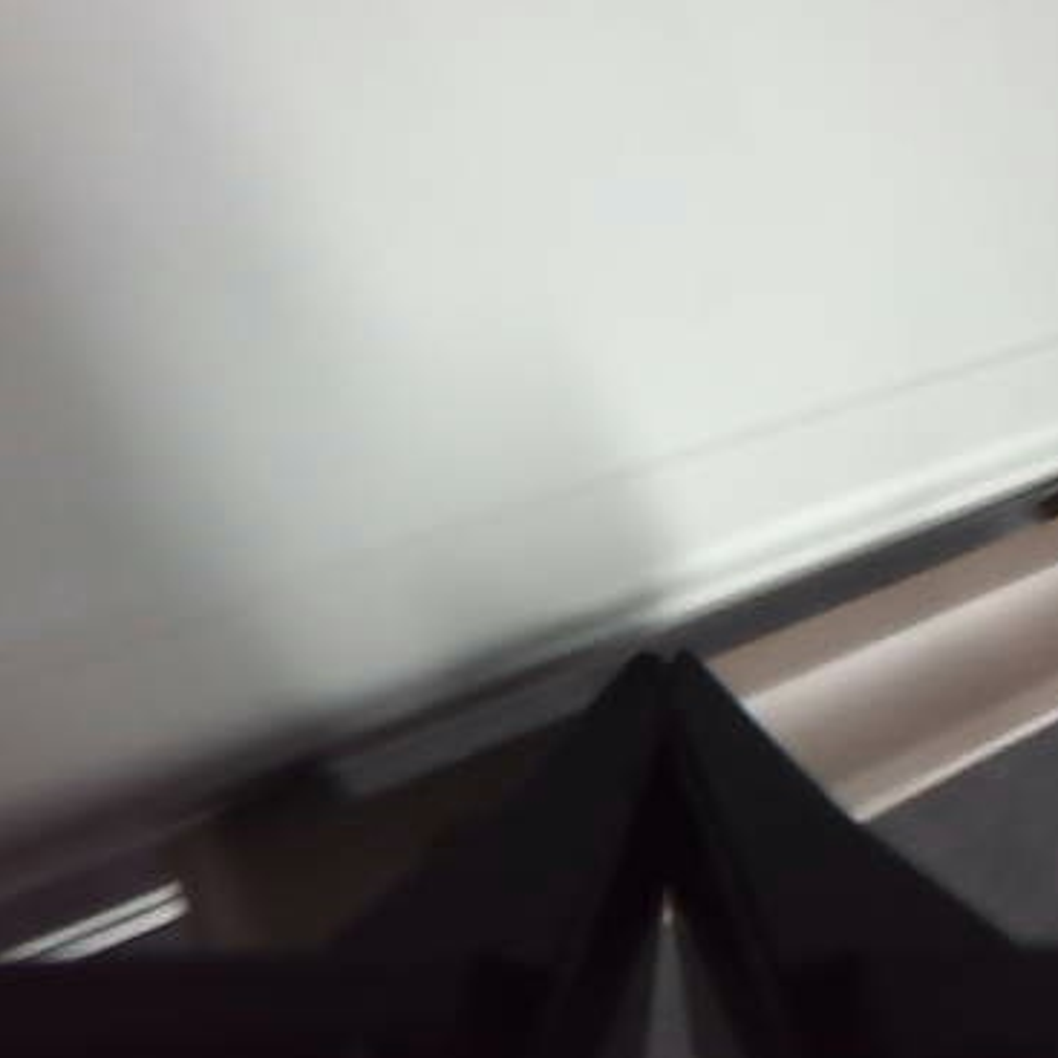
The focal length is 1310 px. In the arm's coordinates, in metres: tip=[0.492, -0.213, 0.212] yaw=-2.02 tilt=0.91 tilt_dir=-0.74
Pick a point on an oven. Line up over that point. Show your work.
Oven: at (583, 174)
Spot straight below the gripper: (660, 699)
Offset right in the picture ~ -0.014 m
Offset up in the picture ~ 0.053 m
Picture right, in the arm's axes = (cos(yaw), sin(yaw)) = (cos(-2.02), sin(-2.02)) = (-0.434, -0.901)
Picture up, in the arm's axes = (-sin(yaw), cos(yaw)) = (0.901, -0.434)
Move = offset right * picture right + offset up * picture up = -0.014 * (-0.434, -0.901) + 0.053 * (0.901, -0.434) = (0.054, -0.010) m
Goal = tip + move = (0.492, -0.213) + (0.054, -0.010) = (0.546, -0.223) m
Length of the move = sqrt(0.054**2 + (-0.010)**2) = 0.055 m
Lined up already (within 0.02 m)? 0.055 >= 0.02, so no
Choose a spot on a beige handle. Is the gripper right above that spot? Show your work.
Beige handle: at (987, 647)
Spot straight below the gripper: (660, 699)
Offset right in the picture ~ 0.041 m
Offset up in the picture ~ 0.011 m
Picture right, in the arm's axes = (cos(yaw), sin(yaw)) = (cos(-2.02), sin(-2.02)) = (-0.434, -0.901)
Picture up, in the arm's axes = (-sin(yaw), cos(yaw)) = (0.901, -0.434)
Move = offset right * picture right + offset up * picture up = 0.041 * (-0.434, -0.901) + 0.011 * (0.901, -0.434) = (-0.008, -0.042) m
Goal = tip + move = (0.492, -0.213) + (-0.008, -0.042) = (0.484, -0.255) m
Length of the move = sqrt((-0.008)**2 + (-0.042)**2) = 0.043 m
Lined up (within 0.02 m)? 0.043 >= 0.02, so no
